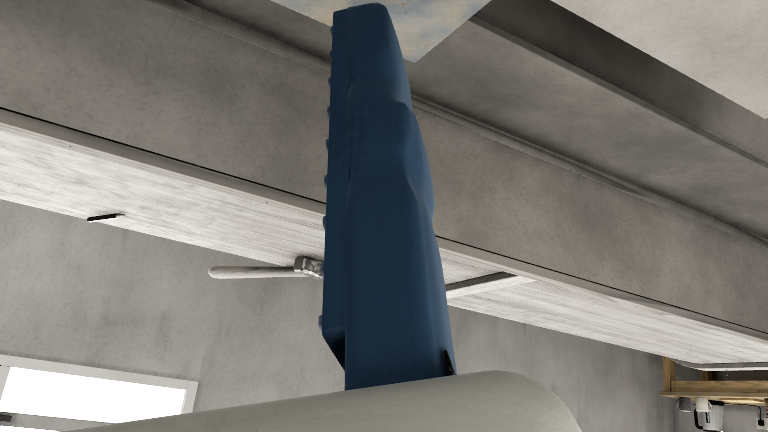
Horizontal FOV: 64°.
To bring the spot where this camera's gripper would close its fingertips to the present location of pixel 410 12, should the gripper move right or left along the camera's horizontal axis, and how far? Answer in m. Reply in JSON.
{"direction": "right", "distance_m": 0.026}

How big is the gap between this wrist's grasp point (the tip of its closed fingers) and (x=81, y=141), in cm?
53.2

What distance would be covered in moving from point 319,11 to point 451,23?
0.291 ft

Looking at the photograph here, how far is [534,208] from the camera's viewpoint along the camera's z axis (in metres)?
0.862

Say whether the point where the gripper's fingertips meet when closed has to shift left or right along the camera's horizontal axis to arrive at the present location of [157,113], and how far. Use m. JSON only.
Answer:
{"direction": "left", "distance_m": 0.224}

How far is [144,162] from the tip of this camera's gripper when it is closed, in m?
0.529

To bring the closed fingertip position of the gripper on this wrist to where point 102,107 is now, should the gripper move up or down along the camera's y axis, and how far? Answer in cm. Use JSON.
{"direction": "up", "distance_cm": 7.2}

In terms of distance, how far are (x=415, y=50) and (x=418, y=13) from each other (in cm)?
4.2

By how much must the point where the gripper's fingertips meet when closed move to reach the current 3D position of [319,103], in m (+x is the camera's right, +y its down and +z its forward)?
(-0.068, -0.099, 0.593)

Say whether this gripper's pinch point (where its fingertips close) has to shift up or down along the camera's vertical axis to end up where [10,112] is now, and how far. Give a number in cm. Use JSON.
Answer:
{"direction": "up", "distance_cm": 6.0}

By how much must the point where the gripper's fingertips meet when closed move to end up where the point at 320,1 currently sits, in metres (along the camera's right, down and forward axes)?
(-0.033, -0.106, 0.268)

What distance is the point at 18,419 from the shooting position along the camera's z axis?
2833 mm

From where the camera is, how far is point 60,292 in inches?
119.97

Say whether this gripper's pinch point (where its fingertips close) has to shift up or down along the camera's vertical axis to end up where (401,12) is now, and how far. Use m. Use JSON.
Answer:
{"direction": "up", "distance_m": 0.099}

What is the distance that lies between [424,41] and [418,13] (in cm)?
3.0

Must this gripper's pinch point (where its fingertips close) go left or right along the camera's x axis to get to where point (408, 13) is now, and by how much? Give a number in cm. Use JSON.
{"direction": "right", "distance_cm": 2.5}

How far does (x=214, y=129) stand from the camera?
652mm

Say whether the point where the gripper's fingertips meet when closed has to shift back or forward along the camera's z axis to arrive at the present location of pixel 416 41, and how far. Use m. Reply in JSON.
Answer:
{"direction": "forward", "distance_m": 0.297}

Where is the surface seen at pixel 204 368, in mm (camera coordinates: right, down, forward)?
(-971, 825, 3304)

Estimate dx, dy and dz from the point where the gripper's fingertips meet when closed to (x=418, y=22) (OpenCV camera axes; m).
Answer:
(0.032, -0.095, 0.277)
